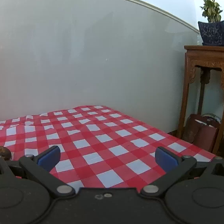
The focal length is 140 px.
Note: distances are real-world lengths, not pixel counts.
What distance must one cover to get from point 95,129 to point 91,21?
45.9 cm

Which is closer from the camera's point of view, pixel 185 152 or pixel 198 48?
pixel 185 152

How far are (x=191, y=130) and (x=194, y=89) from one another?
0.421 metres

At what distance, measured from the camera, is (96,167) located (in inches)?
9.30

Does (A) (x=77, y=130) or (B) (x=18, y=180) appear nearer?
(B) (x=18, y=180)

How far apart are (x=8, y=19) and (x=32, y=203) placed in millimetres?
612

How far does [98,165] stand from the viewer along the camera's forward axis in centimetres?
24.2

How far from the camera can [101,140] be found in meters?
0.333

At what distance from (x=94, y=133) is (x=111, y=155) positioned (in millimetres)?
105

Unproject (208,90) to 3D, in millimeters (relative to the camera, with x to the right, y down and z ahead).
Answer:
(793, -177, 1007)

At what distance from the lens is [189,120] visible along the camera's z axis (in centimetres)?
80.4

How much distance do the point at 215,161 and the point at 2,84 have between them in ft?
1.958

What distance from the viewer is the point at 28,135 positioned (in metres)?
0.336

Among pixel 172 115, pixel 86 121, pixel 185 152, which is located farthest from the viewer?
pixel 172 115

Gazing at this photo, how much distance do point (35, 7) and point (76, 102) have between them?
17.37 inches

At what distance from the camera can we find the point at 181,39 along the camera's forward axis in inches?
33.33

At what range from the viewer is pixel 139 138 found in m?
0.339

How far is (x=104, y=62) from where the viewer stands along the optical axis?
0.613 metres

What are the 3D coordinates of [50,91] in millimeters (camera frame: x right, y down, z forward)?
(-235, -79, 526)

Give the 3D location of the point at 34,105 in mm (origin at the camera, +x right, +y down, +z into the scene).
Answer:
(-294, -25, 505)

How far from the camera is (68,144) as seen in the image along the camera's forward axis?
1.011ft

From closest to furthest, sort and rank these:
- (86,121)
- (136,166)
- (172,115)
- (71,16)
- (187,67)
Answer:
(136,166) → (86,121) → (71,16) → (187,67) → (172,115)

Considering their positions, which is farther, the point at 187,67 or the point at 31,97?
the point at 187,67
